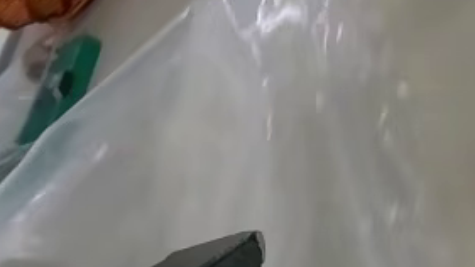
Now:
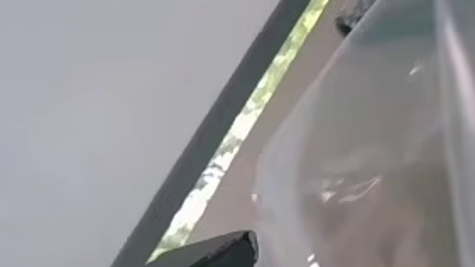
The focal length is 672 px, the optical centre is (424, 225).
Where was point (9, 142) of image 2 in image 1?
out of view
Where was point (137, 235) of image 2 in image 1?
out of view
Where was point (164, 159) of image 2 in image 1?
out of view
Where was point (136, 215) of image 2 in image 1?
out of view
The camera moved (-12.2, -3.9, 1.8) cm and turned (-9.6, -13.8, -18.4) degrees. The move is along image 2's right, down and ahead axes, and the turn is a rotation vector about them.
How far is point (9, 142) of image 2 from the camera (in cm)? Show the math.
In image 1: out of view, so can't triangulate
Depth ≈ 52.3 cm
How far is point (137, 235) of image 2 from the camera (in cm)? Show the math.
In image 1: out of view, so can't triangulate
Depth ≈ 58.7 cm
